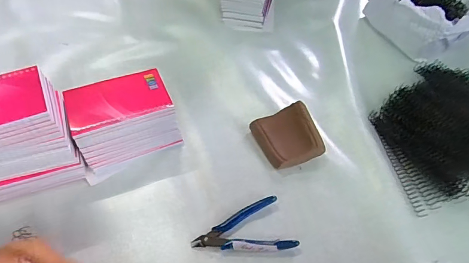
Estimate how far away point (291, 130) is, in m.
0.51
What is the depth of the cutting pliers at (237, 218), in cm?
44.1
